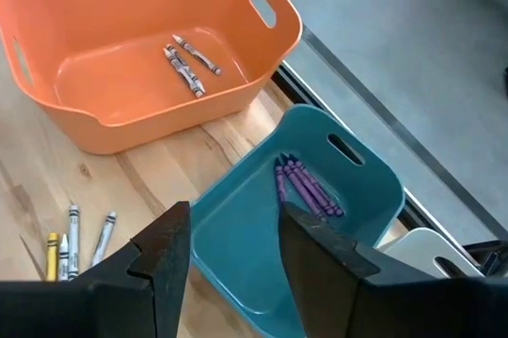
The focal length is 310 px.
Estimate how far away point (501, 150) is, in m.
1.574
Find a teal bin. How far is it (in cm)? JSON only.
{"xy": [256, 225], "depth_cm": 33.4}
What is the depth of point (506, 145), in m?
1.597
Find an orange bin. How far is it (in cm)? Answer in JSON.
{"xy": [148, 69], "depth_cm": 40.2}
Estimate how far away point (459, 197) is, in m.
1.416
